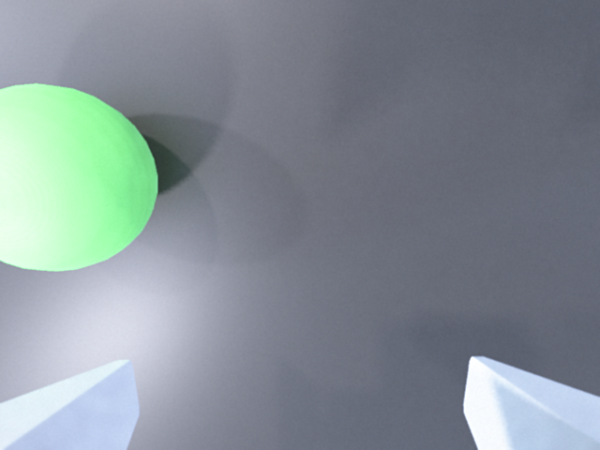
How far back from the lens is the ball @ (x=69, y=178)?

Approximately 10.7cm

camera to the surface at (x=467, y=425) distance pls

Approximately 21.6cm

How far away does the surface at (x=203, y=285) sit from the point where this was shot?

Approximately 18.4cm

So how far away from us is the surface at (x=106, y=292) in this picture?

Approximately 18.4cm

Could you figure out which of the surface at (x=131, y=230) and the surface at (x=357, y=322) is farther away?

The surface at (x=357, y=322)

